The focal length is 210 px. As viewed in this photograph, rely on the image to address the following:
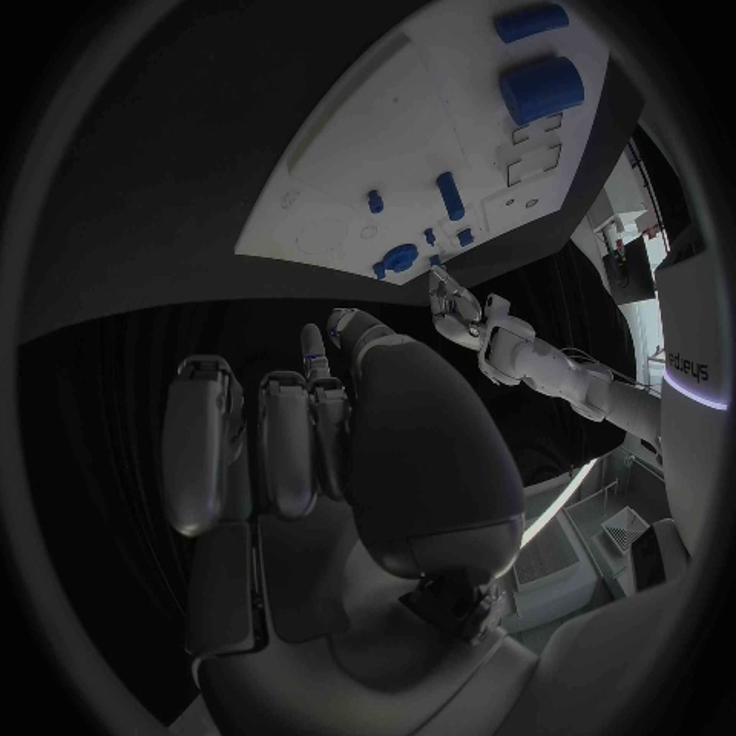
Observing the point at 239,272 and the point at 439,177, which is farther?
the point at 239,272

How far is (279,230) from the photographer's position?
0.185m

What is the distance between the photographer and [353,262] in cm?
31.0

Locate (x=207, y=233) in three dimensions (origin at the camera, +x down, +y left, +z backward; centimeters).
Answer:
(-10.2, 14.9, -14.9)

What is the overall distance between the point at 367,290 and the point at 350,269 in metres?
0.155

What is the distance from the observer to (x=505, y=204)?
0.732 feet

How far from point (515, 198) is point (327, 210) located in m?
0.262

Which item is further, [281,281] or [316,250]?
[281,281]

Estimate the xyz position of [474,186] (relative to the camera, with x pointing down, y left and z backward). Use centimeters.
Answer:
(-17.4, -13.4, -19.0)

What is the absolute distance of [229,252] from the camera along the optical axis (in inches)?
7.31

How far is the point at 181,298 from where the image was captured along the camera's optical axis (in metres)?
0.206

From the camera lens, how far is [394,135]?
10.8 cm

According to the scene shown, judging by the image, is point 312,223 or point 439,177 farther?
point 312,223

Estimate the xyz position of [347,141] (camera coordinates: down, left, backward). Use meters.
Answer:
(-0.119, 0.010, -0.105)

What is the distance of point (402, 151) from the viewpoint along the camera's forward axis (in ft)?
0.401

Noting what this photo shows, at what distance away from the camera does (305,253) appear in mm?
241

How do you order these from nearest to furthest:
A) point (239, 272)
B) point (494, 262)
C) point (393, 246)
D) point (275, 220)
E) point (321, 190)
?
point (321, 190) → point (275, 220) → point (239, 272) → point (393, 246) → point (494, 262)

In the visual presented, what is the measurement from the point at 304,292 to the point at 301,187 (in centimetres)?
22.6

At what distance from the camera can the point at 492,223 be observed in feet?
0.913

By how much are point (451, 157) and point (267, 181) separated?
0.511ft

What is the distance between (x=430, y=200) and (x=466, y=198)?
0.070m

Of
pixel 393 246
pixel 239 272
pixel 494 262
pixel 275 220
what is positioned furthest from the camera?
pixel 494 262

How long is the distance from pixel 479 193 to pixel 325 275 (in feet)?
0.830
